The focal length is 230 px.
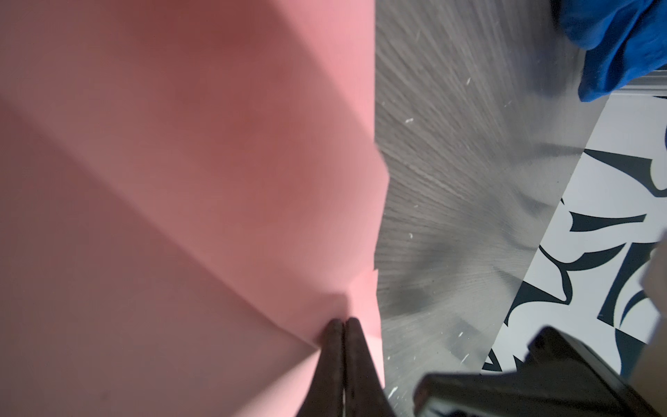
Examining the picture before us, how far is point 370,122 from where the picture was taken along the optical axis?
0.243ft

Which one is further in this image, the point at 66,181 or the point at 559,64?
the point at 559,64

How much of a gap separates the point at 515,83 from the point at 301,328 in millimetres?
171

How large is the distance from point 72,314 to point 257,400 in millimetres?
63

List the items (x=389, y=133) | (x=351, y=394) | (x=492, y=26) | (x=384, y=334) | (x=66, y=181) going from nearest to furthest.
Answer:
(x=66, y=181), (x=351, y=394), (x=389, y=133), (x=492, y=26), (x=384, y=334)

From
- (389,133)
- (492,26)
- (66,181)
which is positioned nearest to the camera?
(66,181)

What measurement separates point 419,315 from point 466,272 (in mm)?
71

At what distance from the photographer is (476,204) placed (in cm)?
16.4

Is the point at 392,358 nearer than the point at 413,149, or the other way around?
the point at 413,149

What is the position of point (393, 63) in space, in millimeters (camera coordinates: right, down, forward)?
(16, -40, 73)

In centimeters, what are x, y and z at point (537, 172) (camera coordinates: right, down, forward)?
(22.1, -2.9, 26.3)

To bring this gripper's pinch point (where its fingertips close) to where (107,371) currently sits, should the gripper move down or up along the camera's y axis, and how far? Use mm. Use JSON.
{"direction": "up", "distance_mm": 18}

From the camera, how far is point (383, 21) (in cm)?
6.5

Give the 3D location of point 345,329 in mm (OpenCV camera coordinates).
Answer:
(2, 44, 85)

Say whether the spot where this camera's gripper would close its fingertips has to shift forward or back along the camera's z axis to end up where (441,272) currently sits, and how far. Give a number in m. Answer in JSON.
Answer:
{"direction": "forward", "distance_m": 0.068}

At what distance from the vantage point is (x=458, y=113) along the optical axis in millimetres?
108

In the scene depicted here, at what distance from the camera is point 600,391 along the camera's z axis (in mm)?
85

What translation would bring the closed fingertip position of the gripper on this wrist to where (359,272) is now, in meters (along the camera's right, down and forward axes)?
(0.008, -0.023, 0.002)

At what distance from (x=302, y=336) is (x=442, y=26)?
0.12 m

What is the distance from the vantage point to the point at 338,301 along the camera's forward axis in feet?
0.30

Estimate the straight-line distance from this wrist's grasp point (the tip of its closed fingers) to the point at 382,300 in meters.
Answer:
0.03

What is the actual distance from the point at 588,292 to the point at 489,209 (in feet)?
1.81

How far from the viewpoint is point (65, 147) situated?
3.6cm

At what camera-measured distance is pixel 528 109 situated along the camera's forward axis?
173mm

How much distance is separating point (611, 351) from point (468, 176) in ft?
2.13

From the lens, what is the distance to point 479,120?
12.5cm

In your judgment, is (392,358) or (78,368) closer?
(78,368)
